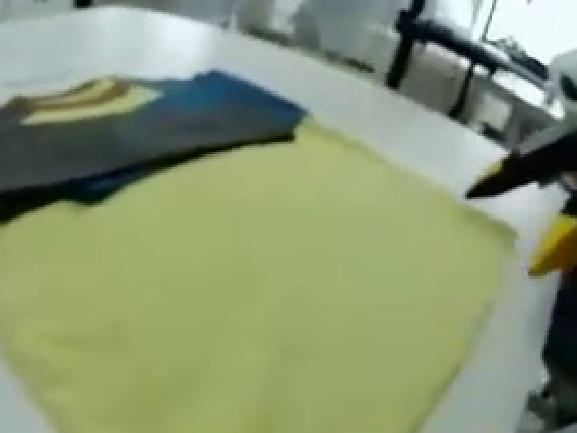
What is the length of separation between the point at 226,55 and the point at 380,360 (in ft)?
1.946

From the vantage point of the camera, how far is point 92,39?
65.9cm

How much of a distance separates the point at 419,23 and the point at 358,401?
0.782 metres

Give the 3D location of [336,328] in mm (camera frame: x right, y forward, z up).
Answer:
(25, 211, -55)

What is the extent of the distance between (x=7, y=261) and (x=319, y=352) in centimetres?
16.6

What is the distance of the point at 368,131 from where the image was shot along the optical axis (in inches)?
19.28

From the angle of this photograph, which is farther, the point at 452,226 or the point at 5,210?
the point at 452,226

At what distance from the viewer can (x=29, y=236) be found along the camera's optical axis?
209 mm

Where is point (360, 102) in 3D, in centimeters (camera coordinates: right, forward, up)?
(10.5, 59.7, 16.3)

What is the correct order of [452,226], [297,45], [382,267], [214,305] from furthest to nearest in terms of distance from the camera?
[297,45] > [452,226] > [382,267] > [214,305]

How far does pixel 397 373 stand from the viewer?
0.196 m

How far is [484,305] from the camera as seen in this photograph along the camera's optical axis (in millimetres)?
264

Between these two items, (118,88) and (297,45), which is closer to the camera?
(118,88)

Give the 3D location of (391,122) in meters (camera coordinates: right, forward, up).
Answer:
(0.136, 0.551, 0.126)

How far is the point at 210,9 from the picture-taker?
244.1 cm

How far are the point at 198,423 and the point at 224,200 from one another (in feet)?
0.541

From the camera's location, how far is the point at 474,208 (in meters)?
0.390

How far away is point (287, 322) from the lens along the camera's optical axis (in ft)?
0.674

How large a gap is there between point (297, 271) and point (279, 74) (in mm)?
457

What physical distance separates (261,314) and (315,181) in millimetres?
159

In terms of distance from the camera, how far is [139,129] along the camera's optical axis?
1.134 ft

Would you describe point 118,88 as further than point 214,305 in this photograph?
Yes

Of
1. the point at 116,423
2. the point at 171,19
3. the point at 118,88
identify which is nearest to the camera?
the point at 116,423
